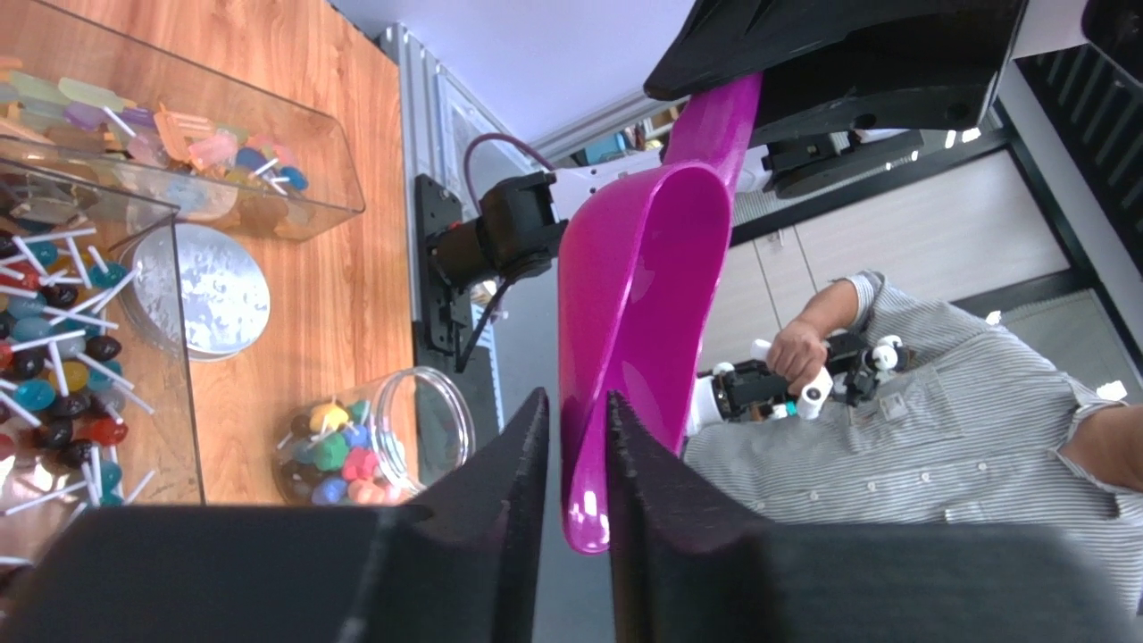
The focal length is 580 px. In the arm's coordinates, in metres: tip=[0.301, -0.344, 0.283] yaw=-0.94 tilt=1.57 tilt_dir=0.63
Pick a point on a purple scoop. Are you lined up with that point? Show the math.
Purple scoop: pixel (664, 255)
Going straight down, the gripper lands at: (53, 568)
Error right in the picture ≈ 0.013 m
Error up in the picture ≈ 0.054 m
Picture right, in the arm's axes = (cos(yaw), sin(yaw)) = (cos(-0.94), sin(-0.94)) = (0.590, -0.808)
Picture up, in the arm's axes = (-sin(yaw), cos(yaw)) = (0.808, 0.590)
Move = error right × picture right + error up × picture up = 0.013 × (0.590, -0.808) + 0.054 × (0.808, 0.590) = (0.051, 0.021) m
Goal = tip + move = (0.301, -0.344) + (0.051, 0.021) = (0.352, -0.323) m
Length of the move = √(0.051² + 0.021²) = 0.055 m
Lined up (within 0.02 m)? 0.055 ≥ 0.02, so no
